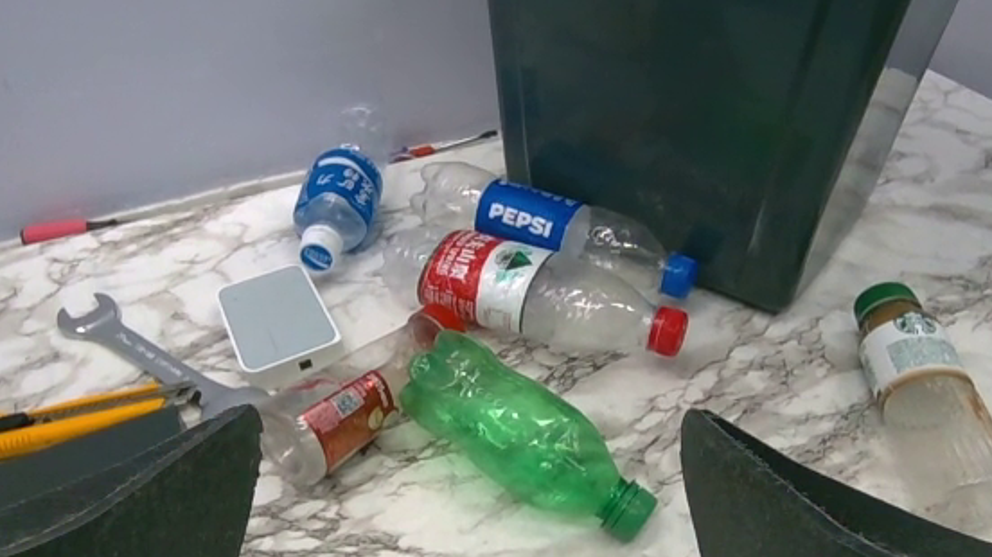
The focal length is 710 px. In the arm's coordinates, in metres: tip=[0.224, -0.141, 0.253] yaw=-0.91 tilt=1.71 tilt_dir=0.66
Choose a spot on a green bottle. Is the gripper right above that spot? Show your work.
Green bottle: pixel (523, 433)
Spot straight below the gripper: below the image
Gap right in the image ≈ 0.014 m
Gap up in the image ≈ 0.153 m
Image right, in the arm's axes = (cos(yaw), sin(yaw)) = (cos(-0.91), sin(-0.91)) = (0.614, -0.790)
Image up, in the arm's axes = (-sin(yaw), cos(yaw)) = (0.790, 0.614)
Move = gap right * image right + gap up * image up = 0.014 * (0.614, -0.790) + 0.153 * (0.790, 0.614) = (0.129, 0.083) m
Goal = tip + move = (0.224, -0.141) + (0.129, 0.083) = (0.353, -0.058) m
Distance to move = sqrt(0.129^2 + 0.083^2) = 0.153 m
Lined up (within 0.02 m)? 0.153 >= 0.02, so no
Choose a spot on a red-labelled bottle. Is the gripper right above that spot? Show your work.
Red-labelled bottle: pixel (541, 291)
Spot straight below the gripper: below the image
Gap right in the image ≈ 0.028 m
Gap up in the image ≈ 0.276 m
Image right, in the arm's axes = (cos(yaw), sin(yaw)) = (cos(-0.91), sin(-0.91)) = (0.614, -0.790)
Image up, in the arm's axes = (-sin(yaw), cos(yaw)) = (0.790, 0.614)
Move = gap right * image right + gap up * image up = 0.028 * (0.614, -0.790) + 0.276 * (0.790, 0.614) = (0.235, 0.147) m
Goal = tip + move = (0.224, -0.141) + (0.235, 0.147) = (0.459, 0.006) m
Distance to move = sqrt(0.235^2 + 0.147^2) = 0.277 m
Lined up (within 0.02 m)? 0.277 >= 0.02, so no
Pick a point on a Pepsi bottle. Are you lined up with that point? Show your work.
Pepsi bottle: pixel (550, 223)
Spot straight below the gripper: below the image
Gap right in the image ≈ 0.039 m
Gap up in the image ≈ 0.346 m
Image right, in the arm's axes = (cos(yaw), sin(yaw)) = (cos(-0.91), sin(-0.91)) = (0.614, -0.790)
Image up, in the arm's axes = (-sin(yaw), cos(yaw)) = (0.790, 0.614)
Move = gap right * image right + gap up * image up = 0.039 * (0.614, -0.790) + 0.346 * (0.790, 0.614) = (0.297, 0.182) m
Goal = tip + move = (0.224, -0.141) + (0.297, 0.182) = (0.521, 0.041) m
Distance to move = sqrt(0.297^2 + 0.182^2) = 0.348 m
Lined up (within 0.02 m)? 0.348 >= 0.02, so no
